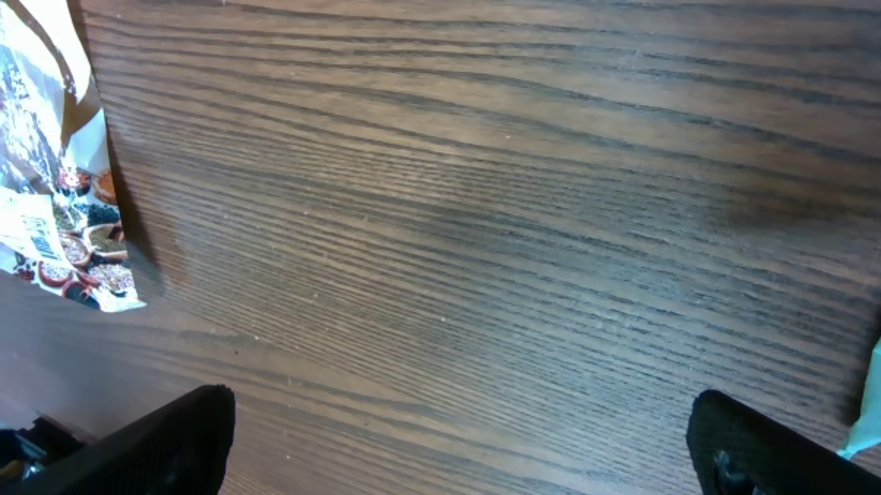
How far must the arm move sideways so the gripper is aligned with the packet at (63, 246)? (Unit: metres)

0.185 metres left

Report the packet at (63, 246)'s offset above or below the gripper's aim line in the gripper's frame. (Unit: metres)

0.022 metres down

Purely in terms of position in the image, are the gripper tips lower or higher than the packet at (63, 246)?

lower

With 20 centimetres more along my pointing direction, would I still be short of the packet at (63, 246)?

no

